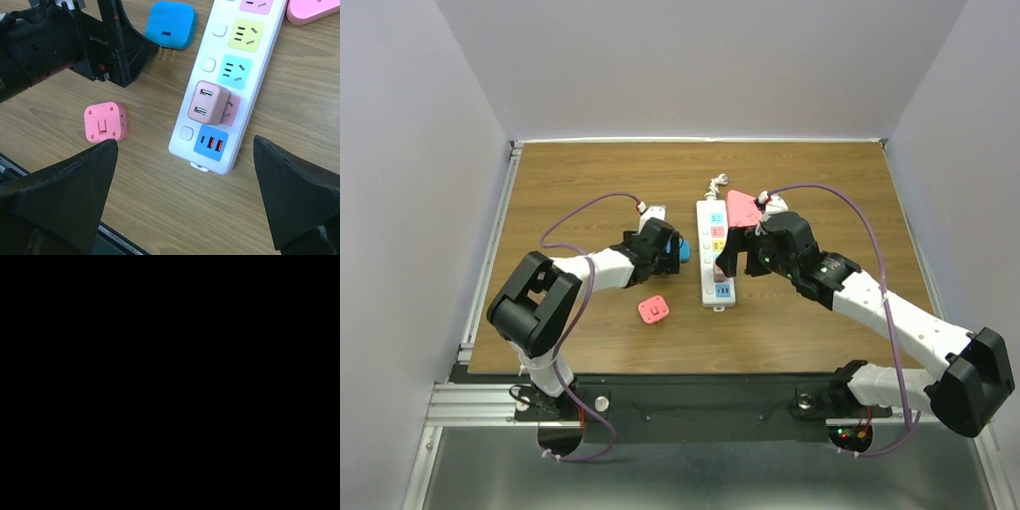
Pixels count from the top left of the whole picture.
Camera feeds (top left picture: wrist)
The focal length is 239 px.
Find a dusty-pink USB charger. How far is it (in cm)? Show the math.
Pixel: (208, 102)
Edges: (201, 123), (215, 84)
Apparent size = √((215 − 201)² + (123 − 84)²) = 41 px
Actual size ≈ 4.0 cm
Depth = focal length × actual size / apparent size = 239 × 4.0 / 41 = 23.3 cm
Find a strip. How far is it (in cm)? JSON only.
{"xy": [240, 44], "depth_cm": 26.3}
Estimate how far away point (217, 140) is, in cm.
26.9
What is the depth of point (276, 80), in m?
0.277
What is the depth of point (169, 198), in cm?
32.1
